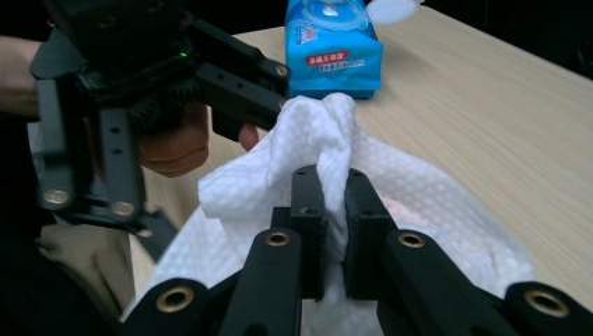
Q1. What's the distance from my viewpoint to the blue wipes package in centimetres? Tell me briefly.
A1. That's 33.8 cm.

